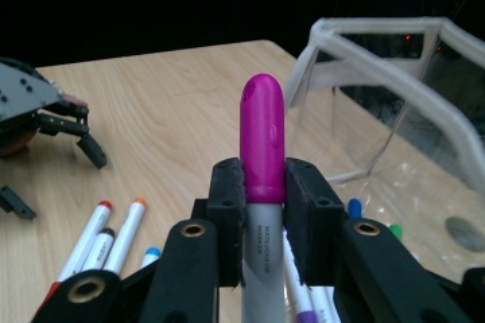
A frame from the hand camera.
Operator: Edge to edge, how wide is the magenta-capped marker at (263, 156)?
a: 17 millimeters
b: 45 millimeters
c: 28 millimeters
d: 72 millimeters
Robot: a
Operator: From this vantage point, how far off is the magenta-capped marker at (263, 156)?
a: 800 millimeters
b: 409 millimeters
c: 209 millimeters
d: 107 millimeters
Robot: d
